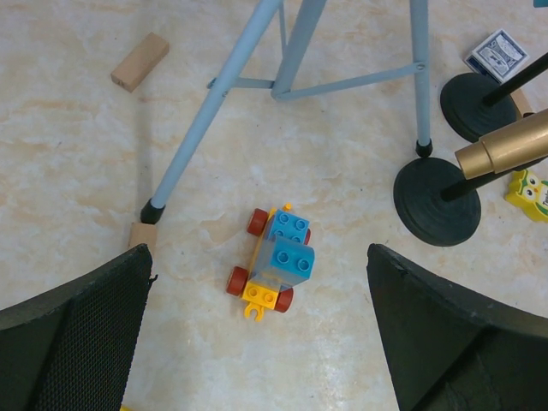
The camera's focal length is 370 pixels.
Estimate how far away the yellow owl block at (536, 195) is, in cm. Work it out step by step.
Physical size: about 5.2 cm
Edges: (526, 214), (545, 180)
Apparent size = sqrt((545 - 526)^2 + (214 - 180)^2) = 39 px
Depth = focal length * physical size / apparent size = 370 * 5.2 / 39 = 49.3 cm
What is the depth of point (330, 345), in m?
0.370
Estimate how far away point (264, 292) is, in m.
0.345
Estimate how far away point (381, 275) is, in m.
0.132
